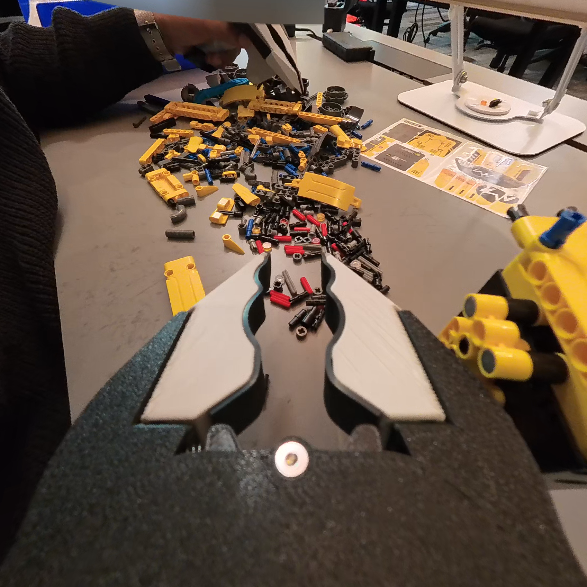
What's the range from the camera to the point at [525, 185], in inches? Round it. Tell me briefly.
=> Relative to the camera, the point at [525, 185] sits at a depth of 12 in.
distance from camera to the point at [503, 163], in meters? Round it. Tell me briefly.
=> The camera sees the point at [503, 163] at a depth of 0.32 m.
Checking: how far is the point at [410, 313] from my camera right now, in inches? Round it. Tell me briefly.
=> The distance from the camera to the point at [410, 313] is 4 in.
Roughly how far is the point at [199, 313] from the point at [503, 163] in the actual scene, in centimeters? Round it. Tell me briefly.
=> The point at [199, 313] and the point at [503, 163] are 40 cm apart.
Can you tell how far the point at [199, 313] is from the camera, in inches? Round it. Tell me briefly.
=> From the lens, the point at [199, 313] is about 4 in away.
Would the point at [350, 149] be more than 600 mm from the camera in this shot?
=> no
